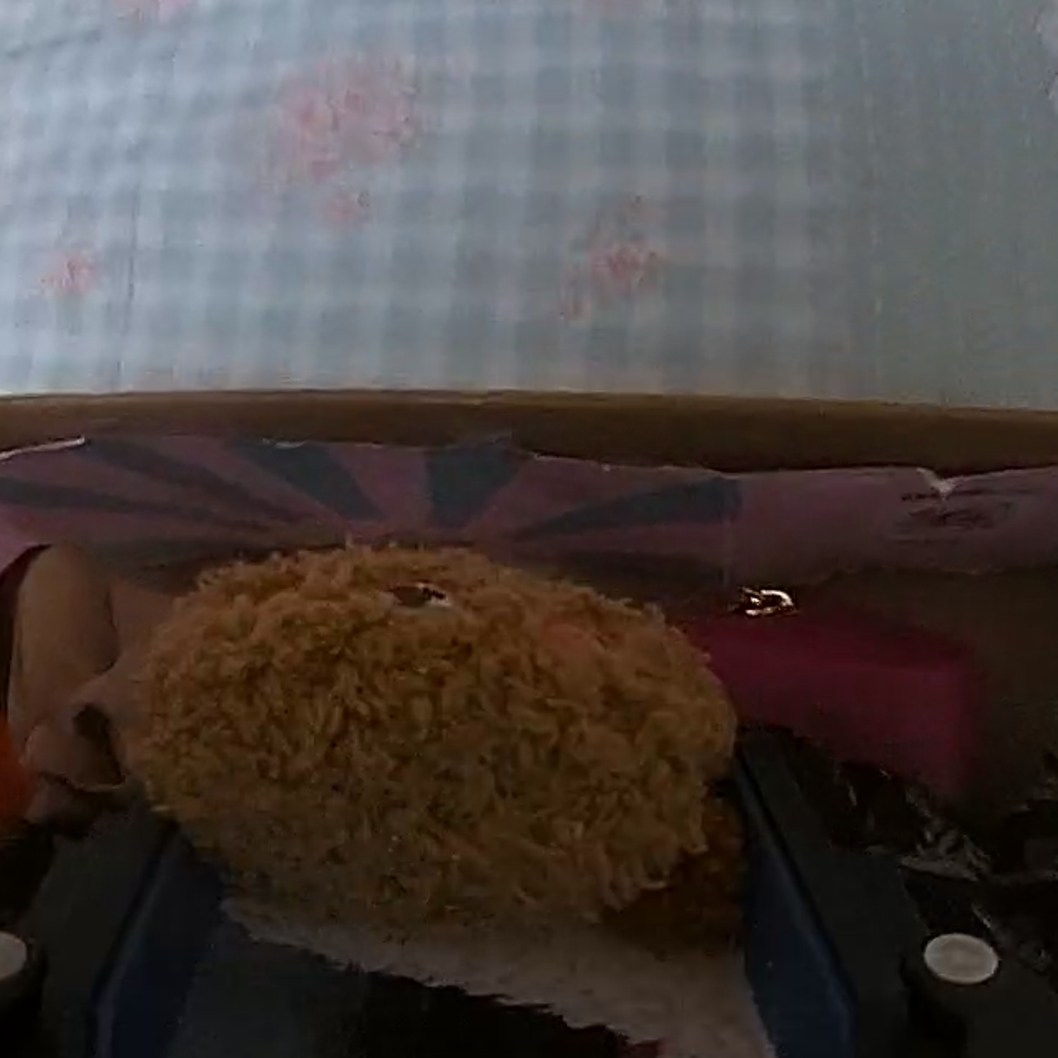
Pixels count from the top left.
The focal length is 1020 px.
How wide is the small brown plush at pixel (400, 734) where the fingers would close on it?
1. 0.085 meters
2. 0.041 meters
2
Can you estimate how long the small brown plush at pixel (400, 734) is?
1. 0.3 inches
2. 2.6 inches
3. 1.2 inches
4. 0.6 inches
2
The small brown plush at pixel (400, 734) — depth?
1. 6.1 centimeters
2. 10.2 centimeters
2
